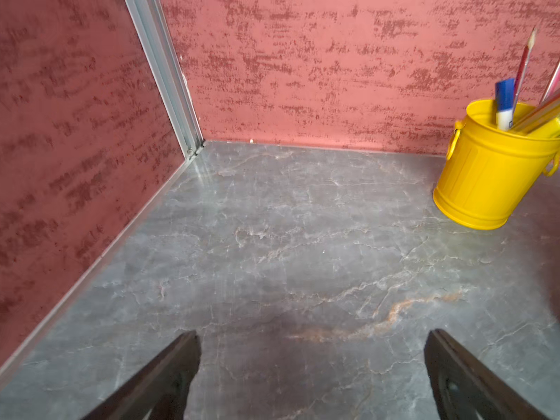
lateral correction for the yellow metal pen cup located at x=495, y=163: right: 19.0 centimeters
TCP approach distance the yellow metal pen cup located at x=495, y=163: 17.4 centimeters
